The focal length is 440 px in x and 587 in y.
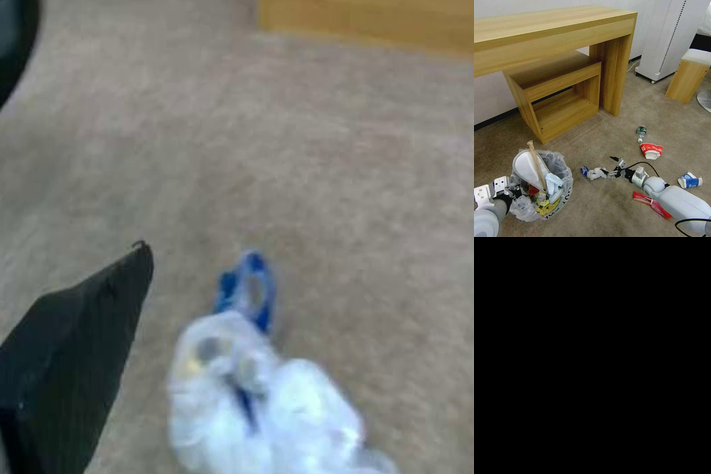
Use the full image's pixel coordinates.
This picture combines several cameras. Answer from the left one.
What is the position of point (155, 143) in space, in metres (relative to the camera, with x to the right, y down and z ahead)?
(-0.072, -0.064, 0.416)

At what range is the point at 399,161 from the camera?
36.7cm

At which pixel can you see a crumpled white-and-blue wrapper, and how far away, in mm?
[279,414], 193 mm

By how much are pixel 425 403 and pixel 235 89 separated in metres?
0.32

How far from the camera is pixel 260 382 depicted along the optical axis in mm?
205

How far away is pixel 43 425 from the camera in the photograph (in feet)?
0.25

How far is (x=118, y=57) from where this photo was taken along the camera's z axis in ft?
1.75

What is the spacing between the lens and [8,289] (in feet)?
1.04

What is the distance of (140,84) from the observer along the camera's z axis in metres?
0.49

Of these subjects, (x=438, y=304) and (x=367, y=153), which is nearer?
(x=438, y=304)

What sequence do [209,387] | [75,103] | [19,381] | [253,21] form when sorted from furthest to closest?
1. [253,21]
2. [75,103]
3. [209,387]
4. [19,381]

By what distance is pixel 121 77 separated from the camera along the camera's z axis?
0.50 metres

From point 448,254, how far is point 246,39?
34.5 cm

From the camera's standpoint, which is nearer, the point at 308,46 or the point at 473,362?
the point at 473,362

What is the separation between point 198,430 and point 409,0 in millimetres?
456

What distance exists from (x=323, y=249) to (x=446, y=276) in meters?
0.09

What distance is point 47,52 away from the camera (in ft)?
1.79

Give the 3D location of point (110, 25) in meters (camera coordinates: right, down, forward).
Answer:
(-0.157, -0.202, 0.590)
